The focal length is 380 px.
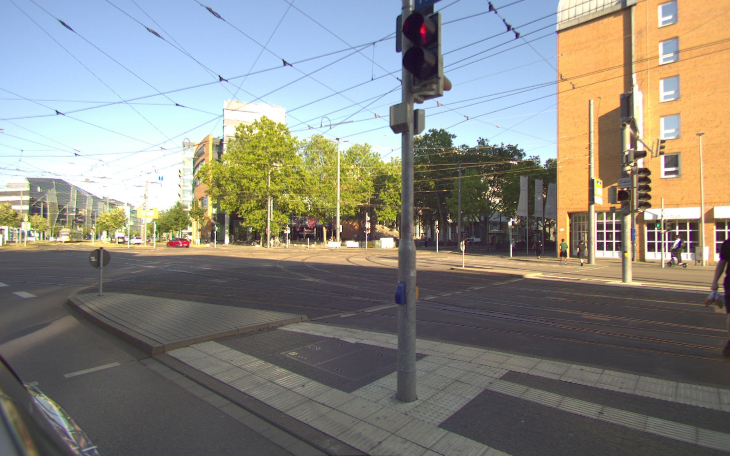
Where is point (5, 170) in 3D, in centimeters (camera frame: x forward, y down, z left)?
(2406, -347, 2248)

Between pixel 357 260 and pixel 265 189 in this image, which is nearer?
pixel 357 260

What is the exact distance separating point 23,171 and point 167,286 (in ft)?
66.7

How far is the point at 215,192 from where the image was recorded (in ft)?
194

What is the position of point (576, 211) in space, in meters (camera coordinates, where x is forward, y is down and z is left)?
(31.62, -1.28, -18.10)

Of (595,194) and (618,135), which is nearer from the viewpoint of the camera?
(595,194)

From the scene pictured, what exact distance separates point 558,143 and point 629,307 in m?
28.5

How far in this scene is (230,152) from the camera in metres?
63.2

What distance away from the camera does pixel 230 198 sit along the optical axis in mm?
58034

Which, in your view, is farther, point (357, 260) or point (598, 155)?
point (598, 155)

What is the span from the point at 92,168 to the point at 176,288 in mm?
24317

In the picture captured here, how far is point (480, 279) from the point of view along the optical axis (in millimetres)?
13476

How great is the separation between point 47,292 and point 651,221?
35497 millimetres

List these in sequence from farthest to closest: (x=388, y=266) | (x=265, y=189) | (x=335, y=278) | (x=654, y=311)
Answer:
(x=265, y=189) > (x=388, y=266) > (x=335, y=278) > (x=654, y=311)

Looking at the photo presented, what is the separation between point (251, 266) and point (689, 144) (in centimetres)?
3075

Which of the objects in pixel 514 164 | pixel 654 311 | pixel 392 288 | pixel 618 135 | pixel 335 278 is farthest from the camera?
pixel 514 164

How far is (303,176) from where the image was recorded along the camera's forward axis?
60215 mm

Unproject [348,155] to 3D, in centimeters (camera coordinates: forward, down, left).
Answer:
(7496, -1357, 212)

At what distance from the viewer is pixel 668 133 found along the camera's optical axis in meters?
27.6

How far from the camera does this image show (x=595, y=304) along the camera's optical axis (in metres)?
8.38

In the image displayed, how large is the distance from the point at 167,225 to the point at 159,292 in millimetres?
77651

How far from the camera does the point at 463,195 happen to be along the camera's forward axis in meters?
48.1

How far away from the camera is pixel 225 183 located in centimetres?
5681
